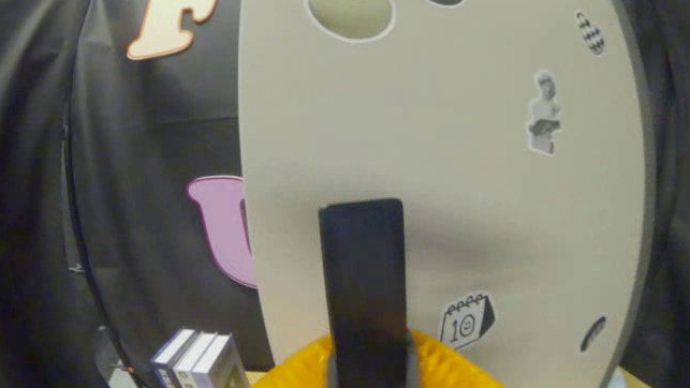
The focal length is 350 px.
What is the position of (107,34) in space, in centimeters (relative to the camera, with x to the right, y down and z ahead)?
(-57.6, -43.1, 61.2)

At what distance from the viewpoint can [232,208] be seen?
691mm

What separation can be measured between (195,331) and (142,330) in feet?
0.73

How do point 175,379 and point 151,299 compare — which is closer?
point 175,379

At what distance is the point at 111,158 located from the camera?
65.4cm

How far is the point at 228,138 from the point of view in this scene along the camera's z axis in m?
0.67

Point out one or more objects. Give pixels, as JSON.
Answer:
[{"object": "cabinet door", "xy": [432, 119]}]

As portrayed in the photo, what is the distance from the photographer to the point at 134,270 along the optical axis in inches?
27.01

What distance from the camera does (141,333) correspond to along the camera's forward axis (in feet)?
2.28

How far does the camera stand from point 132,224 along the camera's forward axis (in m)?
0.68

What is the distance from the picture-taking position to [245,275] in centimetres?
70.6

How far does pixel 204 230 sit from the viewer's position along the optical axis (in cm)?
69.5

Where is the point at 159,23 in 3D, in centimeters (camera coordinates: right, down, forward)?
(-42.5, -43.5, 62.0)

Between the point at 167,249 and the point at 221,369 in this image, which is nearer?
the point at 221,369

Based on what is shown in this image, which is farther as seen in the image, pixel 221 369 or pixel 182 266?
pixel 182 266

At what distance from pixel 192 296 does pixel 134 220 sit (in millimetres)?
231

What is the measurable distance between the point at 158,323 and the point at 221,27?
77.4 centimetres

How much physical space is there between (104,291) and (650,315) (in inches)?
66.93
